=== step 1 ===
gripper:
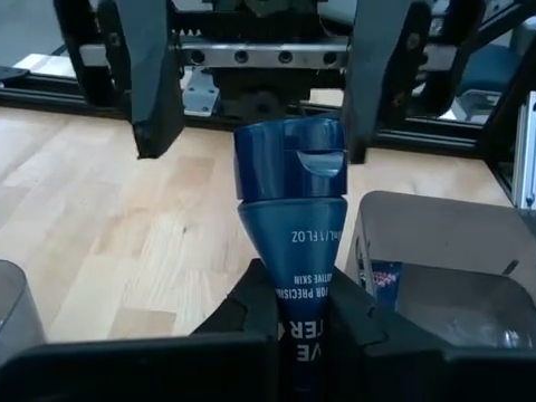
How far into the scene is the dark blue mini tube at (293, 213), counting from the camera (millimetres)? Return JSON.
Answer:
{"answer_mm": 82}
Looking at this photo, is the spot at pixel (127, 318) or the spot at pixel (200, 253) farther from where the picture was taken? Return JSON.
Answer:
{"answer": "spot at pixel (200, 253)"}
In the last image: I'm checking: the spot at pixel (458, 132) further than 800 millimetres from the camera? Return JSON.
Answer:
{"answer": false}
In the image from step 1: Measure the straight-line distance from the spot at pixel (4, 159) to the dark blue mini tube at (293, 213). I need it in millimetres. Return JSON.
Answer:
{"answer_mm": 475}
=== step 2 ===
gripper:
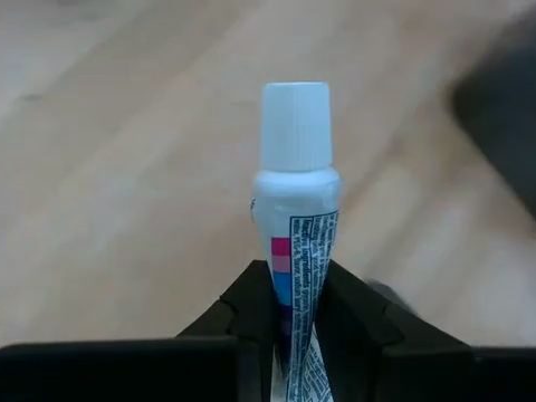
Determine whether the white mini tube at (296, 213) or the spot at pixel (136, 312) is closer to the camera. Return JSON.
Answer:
{"answer": "white mini tube at (296, 213)"}
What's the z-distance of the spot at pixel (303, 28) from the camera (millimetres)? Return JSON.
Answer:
{"answer_mm": 268}
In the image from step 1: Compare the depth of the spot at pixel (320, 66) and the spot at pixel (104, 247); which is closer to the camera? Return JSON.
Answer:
{"answer": "spot at pixel (320, 66)"}
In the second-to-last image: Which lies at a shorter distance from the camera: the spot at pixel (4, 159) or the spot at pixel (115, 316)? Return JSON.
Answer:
{"answer": "spot at pixel (115, 316)"}
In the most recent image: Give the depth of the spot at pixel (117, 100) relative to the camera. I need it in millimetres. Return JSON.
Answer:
{"answer_mm": 233}
